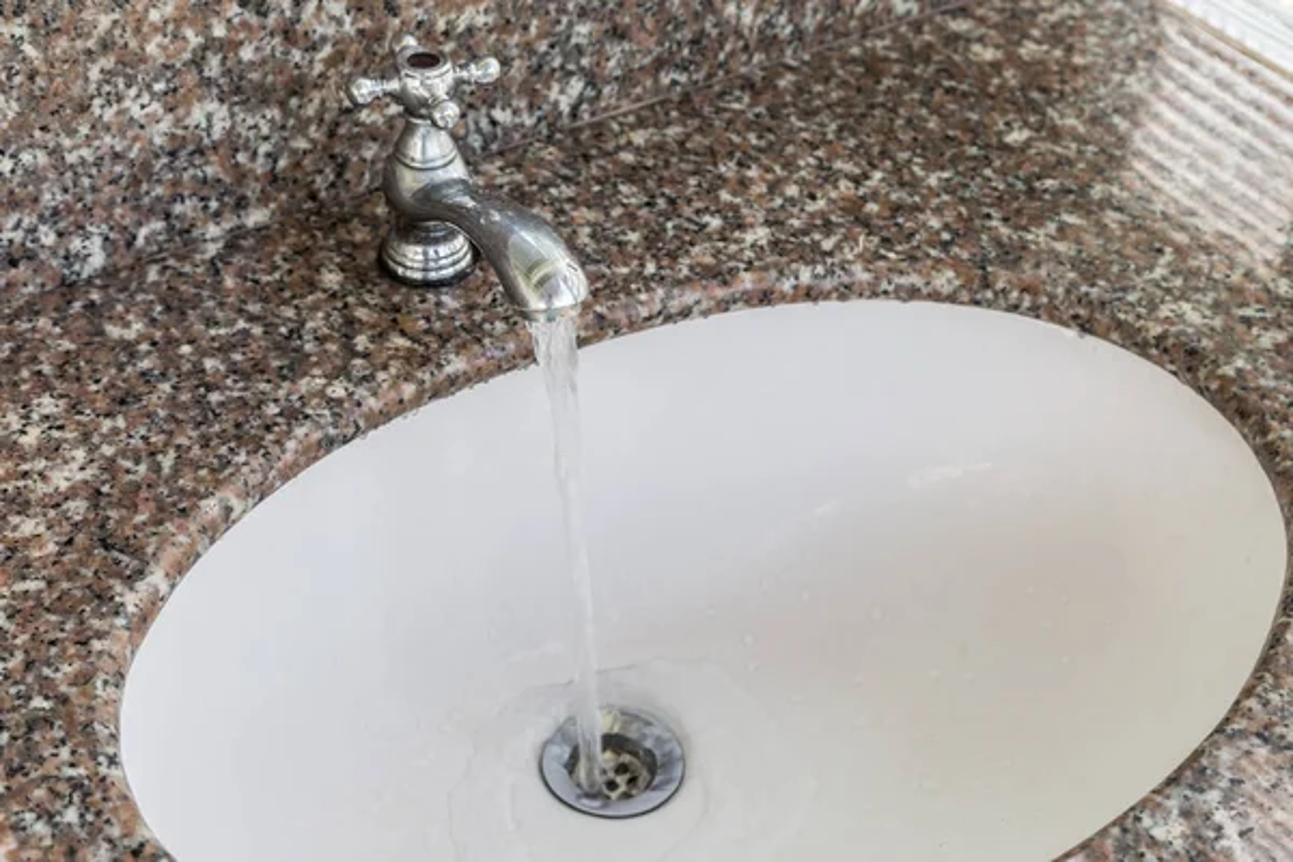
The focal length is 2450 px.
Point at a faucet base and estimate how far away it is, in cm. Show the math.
Location: (427, 255)
Edges: (382, 251), (475, 257)
Size in pixels = sqrt((475 - 382)**2 + (257 - 251)**2) = 93 px
Physical size ~ 4.3 cm
Depth = focal length * physical size / size in pixels = 2450 * 4.3 / 93 = 113.3 cm
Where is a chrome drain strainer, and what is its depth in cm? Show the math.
Location: (619, 768)
Edges: (541, 770), (682, 759)
Size in pixels = sqrt((682 - 541)**2 + (770 - 759)**2) = 141 px
Physical size ~ 6.8 cm
Depth = focal length * physical size / size in pixels = 2450 * 6.8 / 141 = 118.2 cm
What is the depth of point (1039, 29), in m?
1.327
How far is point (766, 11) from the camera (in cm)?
127.2
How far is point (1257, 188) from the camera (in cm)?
121.8
